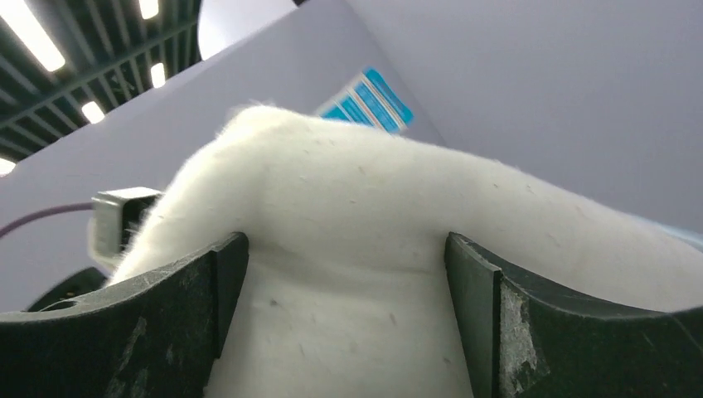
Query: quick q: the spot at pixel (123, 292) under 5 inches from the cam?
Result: yes
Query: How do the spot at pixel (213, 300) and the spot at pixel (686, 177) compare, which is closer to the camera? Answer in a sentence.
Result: The nearer one is the spot at pixel (213, 300).
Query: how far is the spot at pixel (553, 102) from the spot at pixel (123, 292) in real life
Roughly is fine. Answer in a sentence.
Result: I get 28 inches.
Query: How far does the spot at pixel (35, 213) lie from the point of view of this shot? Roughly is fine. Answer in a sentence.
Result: That's 26 inches.
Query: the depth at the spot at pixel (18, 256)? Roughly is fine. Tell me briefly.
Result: Around 26 inches.
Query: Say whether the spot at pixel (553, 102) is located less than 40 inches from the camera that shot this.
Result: yes
